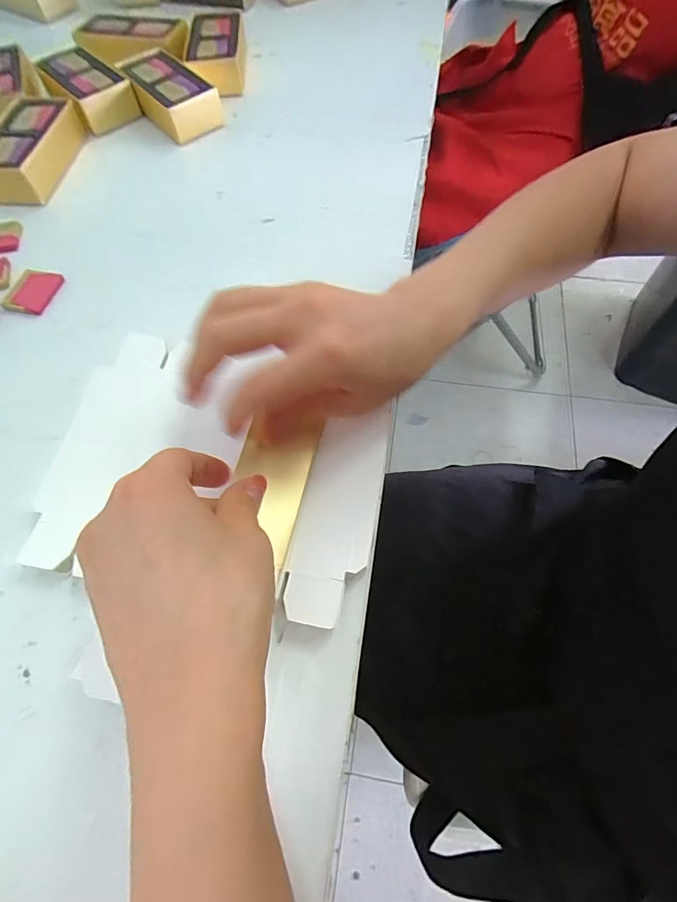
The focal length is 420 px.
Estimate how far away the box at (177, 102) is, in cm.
42.4
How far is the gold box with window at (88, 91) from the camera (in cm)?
43.7
